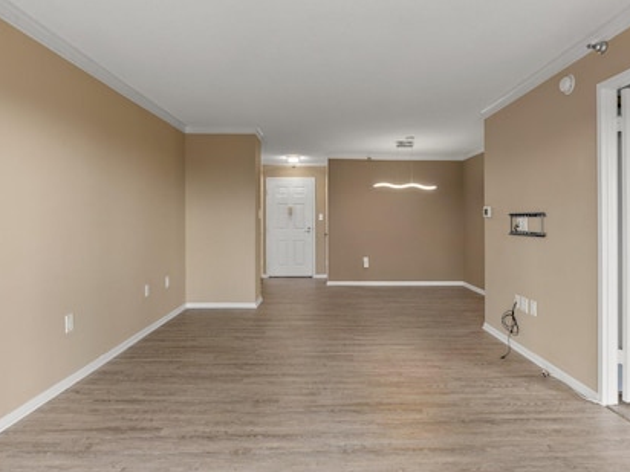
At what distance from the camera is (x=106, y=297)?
3.57m

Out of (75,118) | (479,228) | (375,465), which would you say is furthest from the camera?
(479,228)

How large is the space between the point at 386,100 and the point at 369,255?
3.98m

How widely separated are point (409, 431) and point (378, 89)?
2812 millimetres

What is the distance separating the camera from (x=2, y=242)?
94.3 inches

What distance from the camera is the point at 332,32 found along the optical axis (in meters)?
2.53

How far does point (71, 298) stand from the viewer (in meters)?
3.06

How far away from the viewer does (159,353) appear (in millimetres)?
3808

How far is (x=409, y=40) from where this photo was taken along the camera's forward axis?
2624 millimetres

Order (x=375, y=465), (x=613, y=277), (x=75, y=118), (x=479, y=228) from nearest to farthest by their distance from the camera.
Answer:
1. (x=375, y=465)
2. (x=613, y=277)
3. (x=75, y=118)
4. (x=479, y=228)

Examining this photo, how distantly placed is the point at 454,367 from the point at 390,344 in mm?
794

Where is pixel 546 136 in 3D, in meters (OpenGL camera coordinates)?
(1.91, 0.82, -3.20)

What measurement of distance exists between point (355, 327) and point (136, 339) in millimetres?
2327

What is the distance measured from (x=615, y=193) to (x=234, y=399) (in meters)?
2.88

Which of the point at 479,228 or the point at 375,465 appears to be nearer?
the point at 375,465

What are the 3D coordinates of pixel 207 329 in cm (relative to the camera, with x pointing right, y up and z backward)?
(-120, -103, -463)

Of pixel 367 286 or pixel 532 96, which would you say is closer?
pixel 532 96

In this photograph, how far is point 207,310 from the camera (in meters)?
5.51

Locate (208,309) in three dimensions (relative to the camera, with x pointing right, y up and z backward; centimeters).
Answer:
(-143, -98, -559)

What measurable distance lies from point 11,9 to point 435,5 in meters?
2.43

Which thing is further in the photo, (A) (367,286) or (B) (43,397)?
(A) (367,286)

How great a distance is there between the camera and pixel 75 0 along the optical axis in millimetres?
2230

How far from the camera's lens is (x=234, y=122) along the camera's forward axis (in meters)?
5.12
